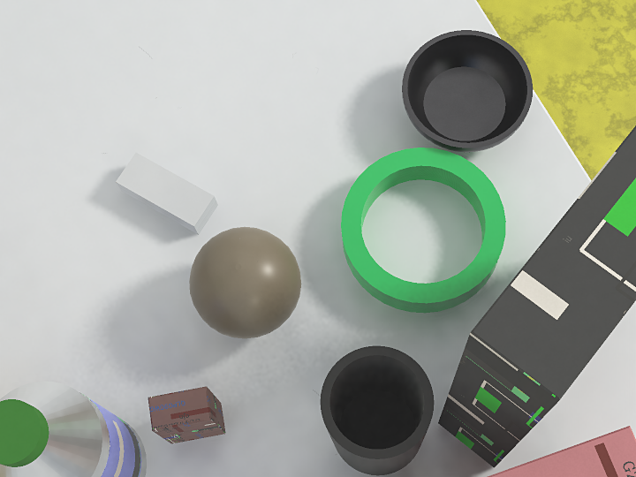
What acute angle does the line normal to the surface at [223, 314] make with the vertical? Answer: about 52°
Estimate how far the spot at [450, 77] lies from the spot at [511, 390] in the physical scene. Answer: about 0.311 metres
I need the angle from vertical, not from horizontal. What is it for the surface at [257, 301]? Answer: about 51°
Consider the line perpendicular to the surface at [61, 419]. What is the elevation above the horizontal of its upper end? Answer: about 32°
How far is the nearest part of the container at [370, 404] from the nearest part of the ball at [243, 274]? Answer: about 0.052 metres
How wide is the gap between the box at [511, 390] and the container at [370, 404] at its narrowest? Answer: about 0.007 metres
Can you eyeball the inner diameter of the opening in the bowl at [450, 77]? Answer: about 0.075 metres
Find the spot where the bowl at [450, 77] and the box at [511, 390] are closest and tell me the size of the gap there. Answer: about 0.076 metres
